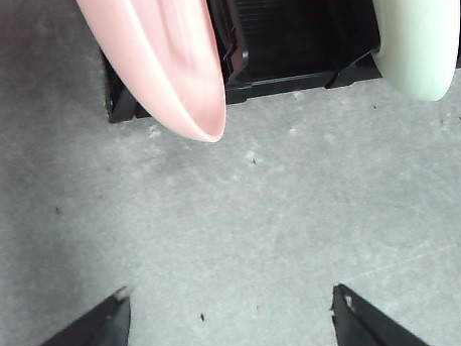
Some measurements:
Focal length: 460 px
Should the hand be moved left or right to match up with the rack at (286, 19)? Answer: right
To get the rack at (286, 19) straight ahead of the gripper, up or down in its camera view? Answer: up
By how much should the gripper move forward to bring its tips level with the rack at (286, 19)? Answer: 29.2 centimeters
